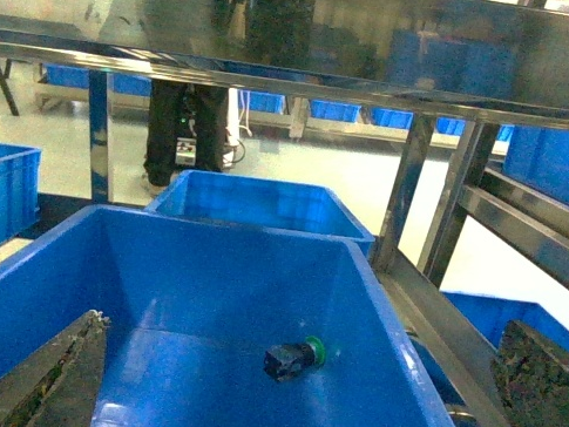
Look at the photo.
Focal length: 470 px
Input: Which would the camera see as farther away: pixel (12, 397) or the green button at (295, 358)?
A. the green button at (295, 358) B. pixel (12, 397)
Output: A.
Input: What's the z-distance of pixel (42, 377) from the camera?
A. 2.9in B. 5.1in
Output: A.
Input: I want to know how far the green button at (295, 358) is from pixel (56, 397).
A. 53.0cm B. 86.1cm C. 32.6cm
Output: A.
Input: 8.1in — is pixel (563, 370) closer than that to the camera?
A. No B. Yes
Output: B.
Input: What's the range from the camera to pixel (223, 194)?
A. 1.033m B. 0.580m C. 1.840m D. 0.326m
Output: A.
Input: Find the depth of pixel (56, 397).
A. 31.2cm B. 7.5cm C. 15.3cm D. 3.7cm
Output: B.
